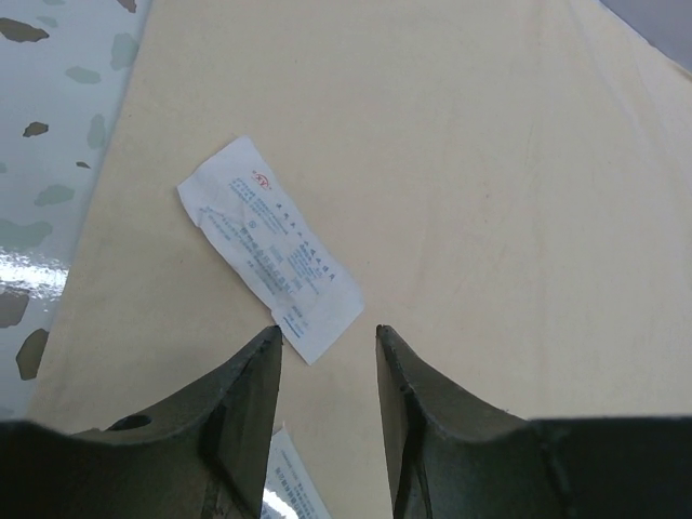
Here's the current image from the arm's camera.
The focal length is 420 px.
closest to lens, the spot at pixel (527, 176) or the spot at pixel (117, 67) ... spot at pixel (117, 67)
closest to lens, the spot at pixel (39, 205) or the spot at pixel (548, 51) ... spot at pixel (39, 205)
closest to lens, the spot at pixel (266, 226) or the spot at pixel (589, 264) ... spot at pixel (266, 226)
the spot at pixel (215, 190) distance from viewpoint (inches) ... 8.0
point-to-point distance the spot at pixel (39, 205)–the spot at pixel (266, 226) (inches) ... 3.8
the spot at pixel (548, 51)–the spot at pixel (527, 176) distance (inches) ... 5.6
